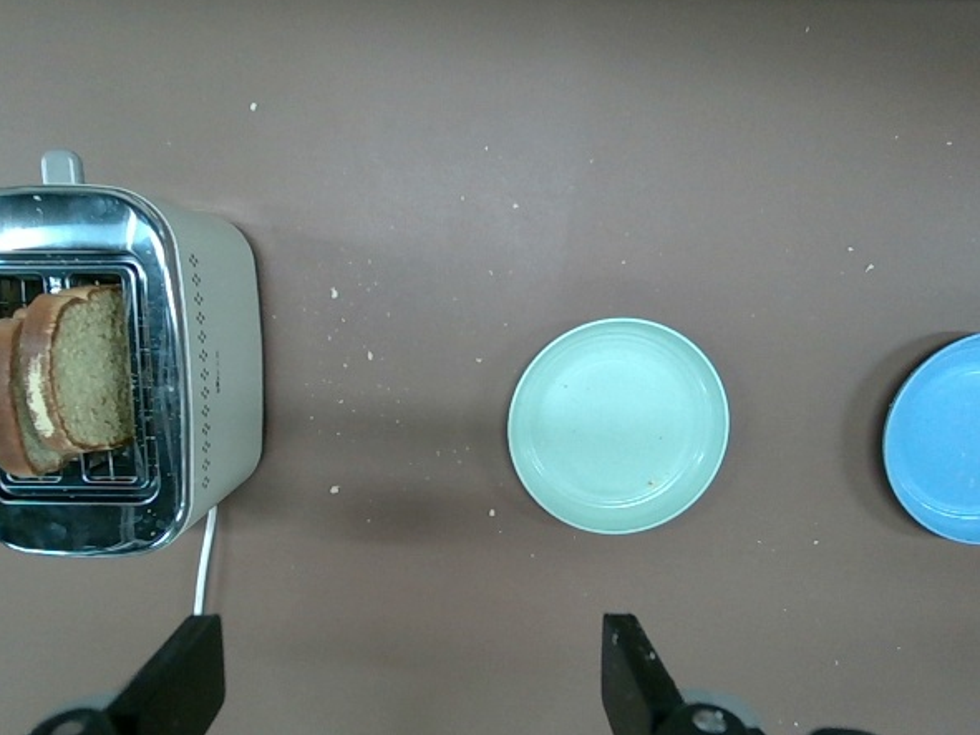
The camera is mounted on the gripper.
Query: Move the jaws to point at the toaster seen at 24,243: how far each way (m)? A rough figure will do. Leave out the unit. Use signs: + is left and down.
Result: [0.26, -0.13]
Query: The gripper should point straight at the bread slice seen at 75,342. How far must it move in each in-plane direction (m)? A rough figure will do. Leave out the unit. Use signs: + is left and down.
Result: [0.22, -0.07]
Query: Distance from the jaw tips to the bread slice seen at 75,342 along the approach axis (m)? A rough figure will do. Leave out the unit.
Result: 0.23
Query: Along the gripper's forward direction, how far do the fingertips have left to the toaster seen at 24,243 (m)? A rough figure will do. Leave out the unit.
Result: 0.25
